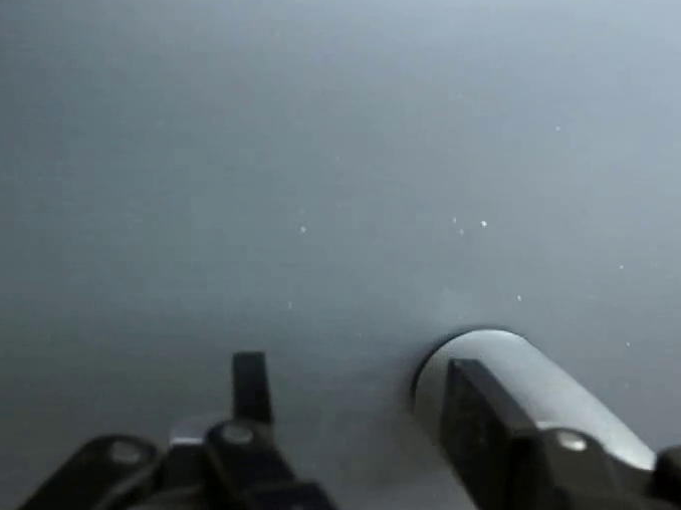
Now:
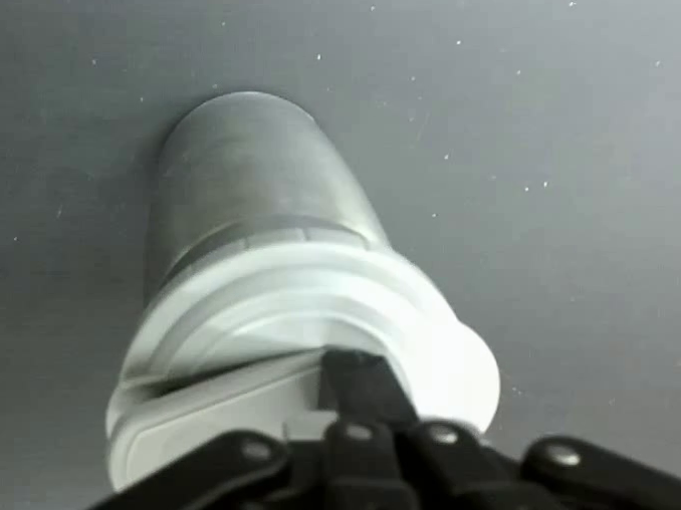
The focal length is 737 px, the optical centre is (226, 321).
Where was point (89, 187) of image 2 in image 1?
[365, 418]
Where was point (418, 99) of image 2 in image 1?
[599, 308]
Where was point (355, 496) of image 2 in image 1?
on the gripper
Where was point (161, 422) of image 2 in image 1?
out of view
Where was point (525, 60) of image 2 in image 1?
[675, 265]
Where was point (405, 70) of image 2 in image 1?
[585, 291]
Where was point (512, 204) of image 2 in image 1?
out of view
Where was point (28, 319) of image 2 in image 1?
out of view
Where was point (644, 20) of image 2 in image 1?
out of view
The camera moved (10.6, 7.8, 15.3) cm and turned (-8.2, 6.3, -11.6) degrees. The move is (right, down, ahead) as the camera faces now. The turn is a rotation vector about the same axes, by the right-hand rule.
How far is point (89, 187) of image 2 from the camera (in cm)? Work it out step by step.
Same point in image 1: (365, 418)
Lens distortion: small
Corrected for the turn = (365, 418) rotated by (8.2, -6.3, 11.6) degrees = (271, 329)
Parallax in x = 271 - 89 = 182 px
Pixels from centre = 271 - 226 = 45 px
Depth = (focal length × move right - pixels from centre × move ahead) / parallax = (737 × 10.6 - 45 × 15.3) / 182 = (7812.2 - 688.5) / 182 = 7123.7 / 182 = 39.1 cm
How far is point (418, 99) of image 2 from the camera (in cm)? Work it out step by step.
Same point in image 1: (599, 308)
Lens distortion: small
Corrected for the turn = (599, 308) rotated by (8.2, -6.3, 11.6) degrees = (510, 270)
Parallax in y = 270 - 99 = 171 px
Pixels from centre = 270 - 321 = -51 px
Depth = (focal length × move down - pixels from centre × move ahead) / parallax = (737 × 7.8 - (-51) × 15.3) / 171 = (5748.6 - (-780.3)) / 171 = 6528.9 / 171 = 38.2 cm
